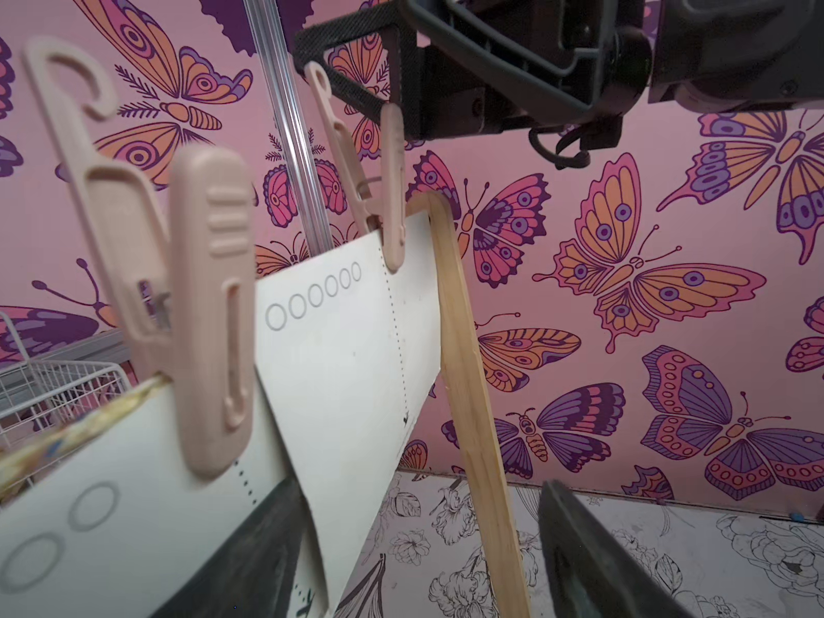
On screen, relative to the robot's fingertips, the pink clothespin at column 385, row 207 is higher.
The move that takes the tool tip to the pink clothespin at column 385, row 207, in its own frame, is 0.016 meters left, 0.056 meters up and 0.084 meters forward.
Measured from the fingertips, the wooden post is 0.138 meters away.
